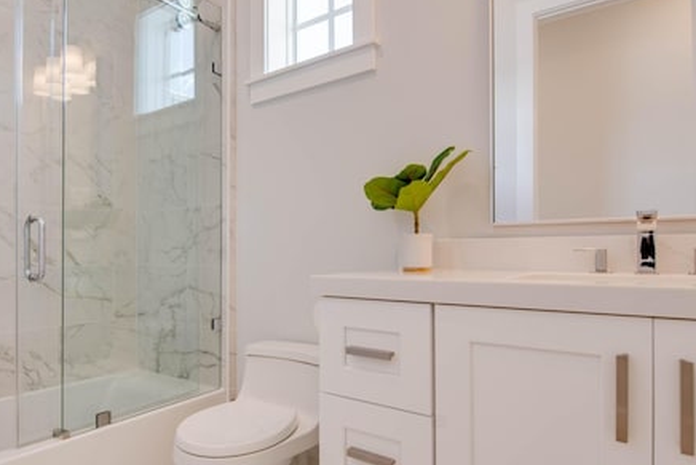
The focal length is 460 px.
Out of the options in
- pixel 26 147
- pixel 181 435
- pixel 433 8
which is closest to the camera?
pixel 181 435

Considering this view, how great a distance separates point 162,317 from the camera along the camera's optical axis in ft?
6.88

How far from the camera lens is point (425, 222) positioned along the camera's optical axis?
1.61 meters

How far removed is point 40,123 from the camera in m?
1.99

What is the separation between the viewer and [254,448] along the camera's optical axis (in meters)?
1.28

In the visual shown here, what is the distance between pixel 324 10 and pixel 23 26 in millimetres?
1376

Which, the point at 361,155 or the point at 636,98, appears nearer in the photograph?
the point at 636,98

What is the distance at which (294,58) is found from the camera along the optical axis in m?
2.14

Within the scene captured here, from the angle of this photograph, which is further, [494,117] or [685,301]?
[494,117]

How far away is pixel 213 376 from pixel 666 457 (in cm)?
175

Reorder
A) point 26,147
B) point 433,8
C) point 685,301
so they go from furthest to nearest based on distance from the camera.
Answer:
point 26,147 > point 433,8 > point 685,301

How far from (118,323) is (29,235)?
0.56 m

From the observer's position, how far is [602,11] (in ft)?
4.64

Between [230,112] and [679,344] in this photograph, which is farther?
[230,112]

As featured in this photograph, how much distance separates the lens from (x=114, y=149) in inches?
80.9

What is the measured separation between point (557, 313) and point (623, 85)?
79 centimetres

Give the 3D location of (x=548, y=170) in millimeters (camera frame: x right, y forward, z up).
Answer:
(574, 1445, 181)

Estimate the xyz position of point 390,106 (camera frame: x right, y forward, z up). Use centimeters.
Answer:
(14, 167, 44)

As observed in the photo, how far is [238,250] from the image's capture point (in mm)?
2060

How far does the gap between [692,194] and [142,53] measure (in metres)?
2.14

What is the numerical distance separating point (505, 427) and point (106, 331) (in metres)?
1.71

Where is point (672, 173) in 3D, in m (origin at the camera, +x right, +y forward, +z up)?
(0.82, 1.30, 0.15)

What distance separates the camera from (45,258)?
1.96 m
